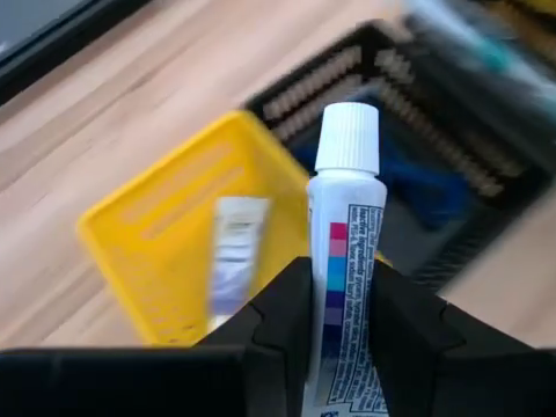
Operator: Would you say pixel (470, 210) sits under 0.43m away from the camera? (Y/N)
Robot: Y
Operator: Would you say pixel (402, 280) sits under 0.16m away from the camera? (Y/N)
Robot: Y
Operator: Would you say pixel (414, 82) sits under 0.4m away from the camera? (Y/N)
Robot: Y
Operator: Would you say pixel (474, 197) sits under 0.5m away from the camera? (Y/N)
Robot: Y
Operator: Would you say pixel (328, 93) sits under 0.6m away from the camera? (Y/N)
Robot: Y
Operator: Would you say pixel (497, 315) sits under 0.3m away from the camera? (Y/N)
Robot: Y
